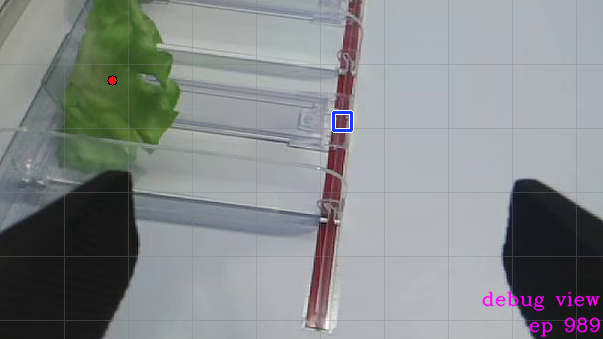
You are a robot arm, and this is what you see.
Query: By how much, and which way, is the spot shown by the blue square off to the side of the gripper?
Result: right by 11 mm
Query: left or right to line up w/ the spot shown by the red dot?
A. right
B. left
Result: B. left
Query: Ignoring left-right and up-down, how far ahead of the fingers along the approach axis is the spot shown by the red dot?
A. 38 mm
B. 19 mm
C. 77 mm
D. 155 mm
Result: D. 155 mm
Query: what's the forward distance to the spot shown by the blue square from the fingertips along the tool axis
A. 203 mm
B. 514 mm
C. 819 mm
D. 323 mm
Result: A. 203 mm
